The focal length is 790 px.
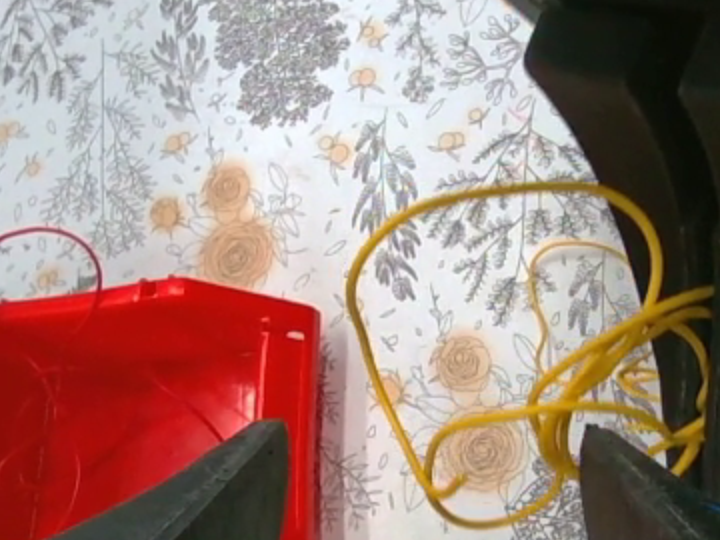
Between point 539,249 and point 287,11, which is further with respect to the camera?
point 287,11

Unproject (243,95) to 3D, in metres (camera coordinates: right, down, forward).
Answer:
(-0.066, -0.100, 0.473)

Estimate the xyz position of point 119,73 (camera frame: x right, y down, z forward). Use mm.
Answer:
(-147, -120, 514)

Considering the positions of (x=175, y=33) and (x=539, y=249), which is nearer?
(x=539, y=249)

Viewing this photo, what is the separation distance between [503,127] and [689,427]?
0.27 m

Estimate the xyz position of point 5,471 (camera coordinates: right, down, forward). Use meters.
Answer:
(-0.176, 0.100, 0.399)

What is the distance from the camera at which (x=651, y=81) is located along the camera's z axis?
0.387 feet

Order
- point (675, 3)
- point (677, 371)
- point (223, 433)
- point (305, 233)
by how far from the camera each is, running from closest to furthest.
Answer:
point (675, 3) → point (677, 371) → point (223, 433) → point (305, 233)

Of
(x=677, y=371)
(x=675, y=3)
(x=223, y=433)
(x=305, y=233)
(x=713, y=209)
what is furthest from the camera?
(x=305, y=233)

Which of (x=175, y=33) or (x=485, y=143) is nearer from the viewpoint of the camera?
(x=485, y=143)

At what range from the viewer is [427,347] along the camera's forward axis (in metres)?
0.38

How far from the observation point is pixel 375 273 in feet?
1.32

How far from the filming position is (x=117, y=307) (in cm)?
35.3

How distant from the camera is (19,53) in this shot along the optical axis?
552mm

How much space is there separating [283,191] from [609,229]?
17.6 centimetres

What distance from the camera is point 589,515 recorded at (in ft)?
0.43

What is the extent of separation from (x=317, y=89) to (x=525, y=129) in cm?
12.4

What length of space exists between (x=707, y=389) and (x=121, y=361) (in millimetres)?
317

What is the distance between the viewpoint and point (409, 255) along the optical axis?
39.8 cm

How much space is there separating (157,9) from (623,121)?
0.45 meters

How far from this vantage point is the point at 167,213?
461 millimetres

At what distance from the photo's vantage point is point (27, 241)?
1.607 feet

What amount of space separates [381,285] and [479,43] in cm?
14.4
